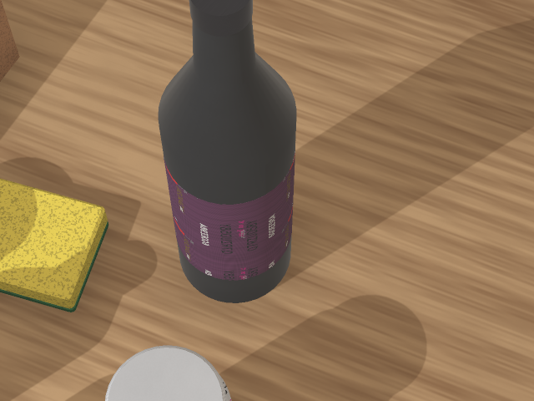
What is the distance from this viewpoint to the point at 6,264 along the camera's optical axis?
2.702 feet

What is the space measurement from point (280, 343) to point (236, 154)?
203 mm

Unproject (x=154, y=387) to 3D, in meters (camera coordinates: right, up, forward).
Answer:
(-0.061, -0.101, 0.681)

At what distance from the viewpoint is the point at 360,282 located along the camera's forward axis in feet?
2.77

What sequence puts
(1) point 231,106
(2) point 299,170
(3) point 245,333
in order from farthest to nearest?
1. (2) point 299,170
2. (3) point 245,333
3. (1) point 231,106

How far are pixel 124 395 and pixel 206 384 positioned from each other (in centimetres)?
4.4

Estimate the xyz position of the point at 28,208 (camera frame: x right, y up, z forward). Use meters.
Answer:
(-0.159, -0.005, 0.841)

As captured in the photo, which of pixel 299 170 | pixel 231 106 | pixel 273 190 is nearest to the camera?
pixel 231 106

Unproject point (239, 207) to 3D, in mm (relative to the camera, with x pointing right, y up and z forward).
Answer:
(-15, -4, 709)

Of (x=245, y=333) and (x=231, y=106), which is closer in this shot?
(x=231, y=106)

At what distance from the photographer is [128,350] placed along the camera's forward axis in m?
0.82

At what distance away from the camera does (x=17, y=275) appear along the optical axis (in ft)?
2.69

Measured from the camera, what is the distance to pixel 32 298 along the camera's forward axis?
32.86 inches

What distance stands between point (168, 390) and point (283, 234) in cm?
14.4

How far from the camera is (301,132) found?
35.29 inches

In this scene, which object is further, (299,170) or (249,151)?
(299,170)

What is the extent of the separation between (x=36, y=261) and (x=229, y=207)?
17.8cm

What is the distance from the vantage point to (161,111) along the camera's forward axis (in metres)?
0.68

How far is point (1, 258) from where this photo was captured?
82.5 centimetres

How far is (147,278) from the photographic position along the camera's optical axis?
84.7cm

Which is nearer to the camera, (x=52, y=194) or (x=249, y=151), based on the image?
(x=249, y=151)

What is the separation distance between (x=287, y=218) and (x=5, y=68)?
26.9 centimetres

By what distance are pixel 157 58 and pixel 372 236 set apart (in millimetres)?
209
